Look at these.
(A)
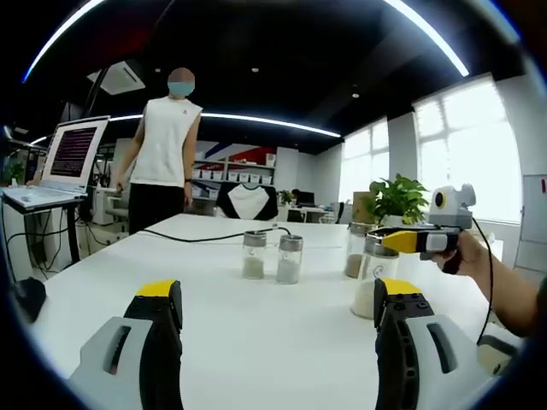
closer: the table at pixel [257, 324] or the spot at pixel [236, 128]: the table at pixel [257, 324]
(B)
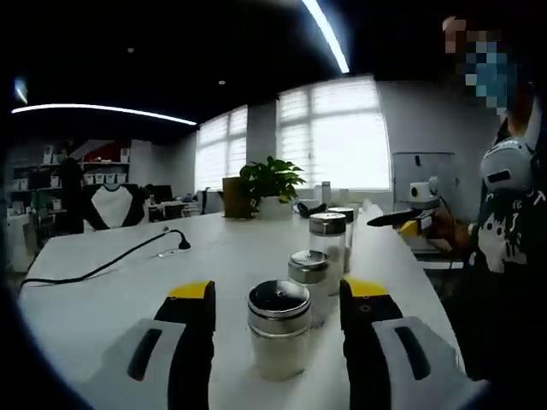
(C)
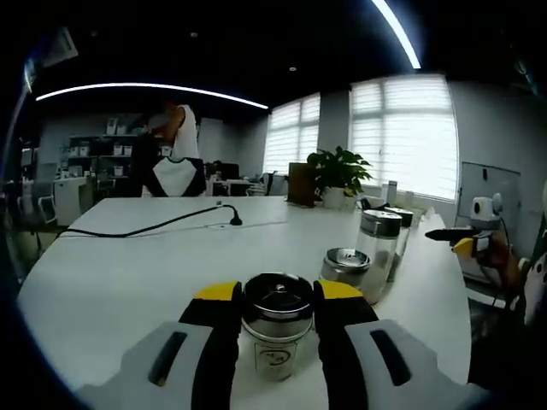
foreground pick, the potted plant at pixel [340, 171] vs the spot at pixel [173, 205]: the spot at pixel [173, 205]
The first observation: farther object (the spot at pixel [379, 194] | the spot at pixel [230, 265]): the spot at pixel [379, 194]
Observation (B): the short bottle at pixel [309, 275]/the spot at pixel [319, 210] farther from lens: the spot at pixel [319, 210]
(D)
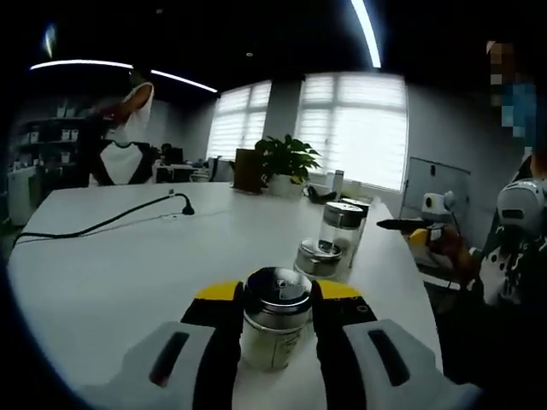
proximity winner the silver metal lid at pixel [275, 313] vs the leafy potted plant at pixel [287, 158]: the silver metal lid
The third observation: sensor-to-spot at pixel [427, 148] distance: 1657 mm
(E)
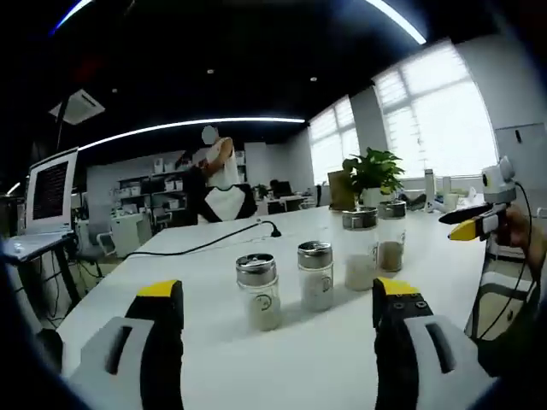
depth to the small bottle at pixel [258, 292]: 170 mm
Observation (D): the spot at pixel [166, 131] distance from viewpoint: 4164 mm
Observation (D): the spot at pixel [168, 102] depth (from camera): 3944 mm
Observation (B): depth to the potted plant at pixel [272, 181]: 1027 mm
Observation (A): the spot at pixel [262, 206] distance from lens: 1393 mm
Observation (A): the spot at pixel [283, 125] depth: 4323 mm
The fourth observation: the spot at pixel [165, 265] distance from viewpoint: 220 mm
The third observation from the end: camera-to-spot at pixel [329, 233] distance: 531 mm
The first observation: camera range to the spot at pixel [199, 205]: 4532 mm
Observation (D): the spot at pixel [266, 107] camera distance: 3136 mm
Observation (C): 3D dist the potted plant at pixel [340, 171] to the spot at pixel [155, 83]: 4055 mm
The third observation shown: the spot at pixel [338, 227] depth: 612 mm
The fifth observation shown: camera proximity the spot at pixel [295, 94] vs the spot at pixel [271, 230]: the spot at pixel [271, 230]
